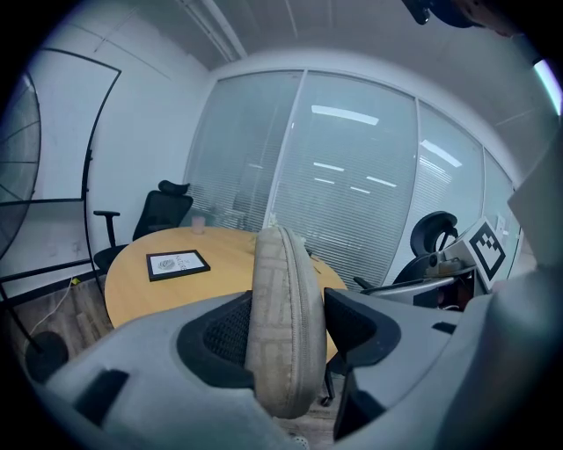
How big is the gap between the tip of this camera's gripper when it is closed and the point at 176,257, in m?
0.50

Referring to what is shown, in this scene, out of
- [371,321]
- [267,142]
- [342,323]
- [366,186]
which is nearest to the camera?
[371,321]

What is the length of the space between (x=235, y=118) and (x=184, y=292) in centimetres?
143.4

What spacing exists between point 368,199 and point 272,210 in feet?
2.41

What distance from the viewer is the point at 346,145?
2.837ft

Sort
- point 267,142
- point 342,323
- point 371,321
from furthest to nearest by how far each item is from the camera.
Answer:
point 267,142, point 342,323, point 371,321

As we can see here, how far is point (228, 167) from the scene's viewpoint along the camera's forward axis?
3.591 ft

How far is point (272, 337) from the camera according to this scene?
0.242 feet

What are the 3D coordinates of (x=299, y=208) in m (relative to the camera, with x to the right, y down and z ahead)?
(0.109, -0.127, 0.996)

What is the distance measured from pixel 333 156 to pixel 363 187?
0.32 m

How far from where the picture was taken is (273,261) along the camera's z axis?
10.7 centimetres

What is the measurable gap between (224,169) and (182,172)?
1.922 ft

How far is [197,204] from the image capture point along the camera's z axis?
1212mm

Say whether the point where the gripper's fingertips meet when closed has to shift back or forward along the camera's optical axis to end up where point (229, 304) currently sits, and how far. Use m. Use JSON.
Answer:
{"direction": "back", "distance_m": 0.032}

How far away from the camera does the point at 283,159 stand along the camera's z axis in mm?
973

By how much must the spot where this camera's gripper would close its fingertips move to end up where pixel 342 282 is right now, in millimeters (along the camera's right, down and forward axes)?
(266, 220, 468)

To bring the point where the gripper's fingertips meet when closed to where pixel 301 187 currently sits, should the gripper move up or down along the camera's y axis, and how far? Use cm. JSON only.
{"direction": "up", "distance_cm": 33.9}

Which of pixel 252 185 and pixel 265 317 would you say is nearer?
pixel 265 317

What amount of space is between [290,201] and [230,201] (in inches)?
21.28

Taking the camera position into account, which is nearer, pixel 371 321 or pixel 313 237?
pixel 371 321

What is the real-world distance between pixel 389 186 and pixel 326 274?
81.3 cm

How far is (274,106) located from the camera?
943 millimetres

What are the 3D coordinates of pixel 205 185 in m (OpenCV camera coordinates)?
(-0.785, -0.400, 1.167)

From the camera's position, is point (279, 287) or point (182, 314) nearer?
point (182, 314)

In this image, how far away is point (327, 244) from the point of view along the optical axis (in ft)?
3.21

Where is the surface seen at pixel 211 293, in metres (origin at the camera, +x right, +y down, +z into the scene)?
(-0.206, 0.190, 0.321)

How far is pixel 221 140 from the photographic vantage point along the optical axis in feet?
3.54
